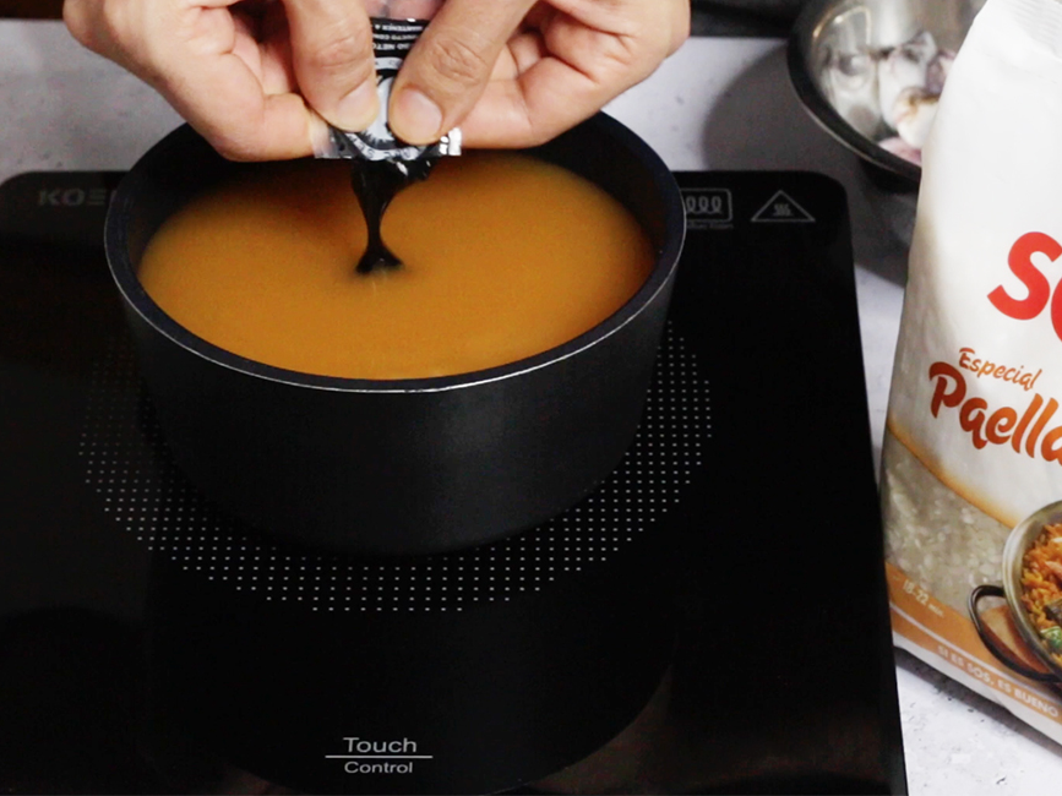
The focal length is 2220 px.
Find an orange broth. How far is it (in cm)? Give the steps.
Position in the image: (420, 311)
Edges: (142, 277), (649, 259)
Span in the image = sqrt((649 - 142)^2 + (277 - 259)^2) = 507 px
Physical span: about 16.8 cm
Distance = focal length * physical span / span in the image = 2220 * 16.8 / 507 = 73.6 cm
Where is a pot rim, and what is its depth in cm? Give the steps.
Position in the image: (401, 387)
Edges: (123, 299), (674, 263)
Span in the image = sqrt((674 - 123)^2 + (299 - 263)^2) = 552 px
Physical span: about 16.7 cm
Distance = focal length * physical span / span in the image = 2220 * 16.7 / 552 = 67.2 cm
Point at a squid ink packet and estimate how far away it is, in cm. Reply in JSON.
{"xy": [387, 63], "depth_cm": 72.1}
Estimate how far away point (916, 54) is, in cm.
90.7
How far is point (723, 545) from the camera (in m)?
0.733
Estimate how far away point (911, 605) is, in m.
0.710
